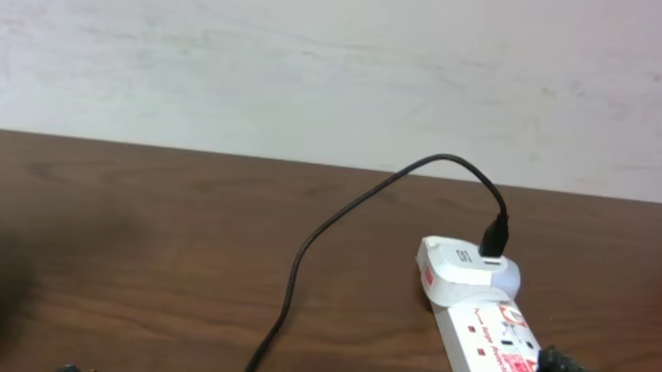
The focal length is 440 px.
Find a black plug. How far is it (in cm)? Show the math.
Pixel: (495, 239)
Edges: (488, 257), (505, 213)
Size in pixels = sqrt((505 - 488)**2 + (257 - 213)**2) = 47 px
Physical size ~ 4.0 cm
Depth = focal length * physical size / size in pixels = 440 * 4.0 / 47 = 37.4 cm
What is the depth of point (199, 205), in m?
0.48
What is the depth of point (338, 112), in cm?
55.8
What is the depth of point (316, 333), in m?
0.34
